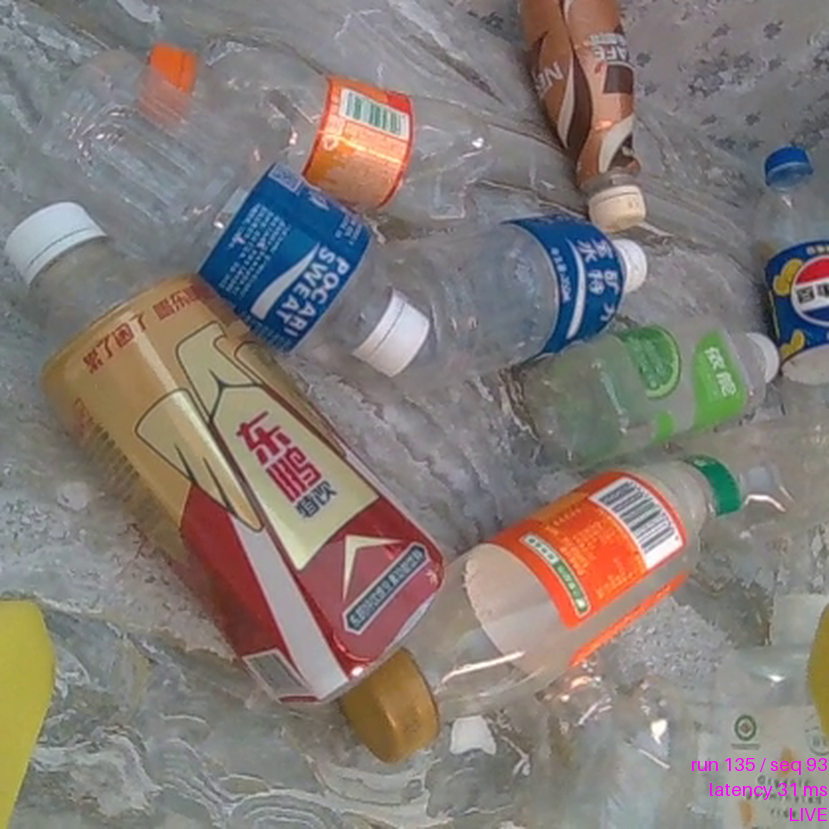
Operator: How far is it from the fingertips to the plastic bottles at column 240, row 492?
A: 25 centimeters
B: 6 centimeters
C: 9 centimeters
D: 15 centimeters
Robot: D: 15 centimeters
